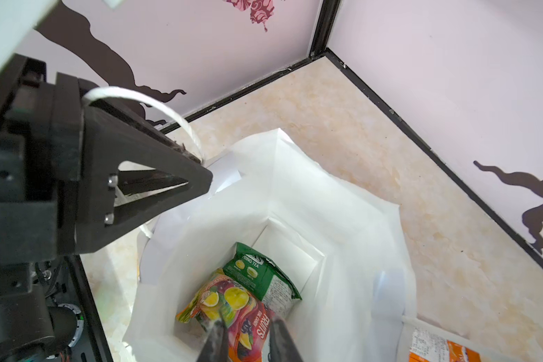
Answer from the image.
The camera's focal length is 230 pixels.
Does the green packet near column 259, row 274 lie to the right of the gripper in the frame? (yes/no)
Yes.
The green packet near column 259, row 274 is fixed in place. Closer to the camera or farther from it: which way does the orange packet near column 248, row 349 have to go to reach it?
Farther.
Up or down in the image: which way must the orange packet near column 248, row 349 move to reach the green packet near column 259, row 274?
Up.
